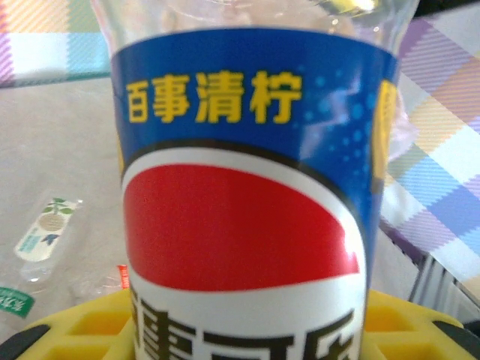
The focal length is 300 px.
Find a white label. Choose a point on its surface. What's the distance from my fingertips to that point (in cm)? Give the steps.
Where the fingertips would meet: pixel (238, 292), depth ≈ 9.3 cm
White label: pixel (35, 247), depth ≈ 29.4 cm
Ahead = object depth − fingertip depth = 29.4 − 9.3 = 20.1 cm
Right of the fingertips ≈ -20.3 cm
Down from the fingertips ≈ 3.2 cm
Total distance = √(ahead² + right² + down²) = √(20.1² + (-20.3)² + 3.2²) = 28.7 cm
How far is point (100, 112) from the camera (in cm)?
52.3
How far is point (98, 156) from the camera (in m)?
0.464
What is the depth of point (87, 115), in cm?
50.5
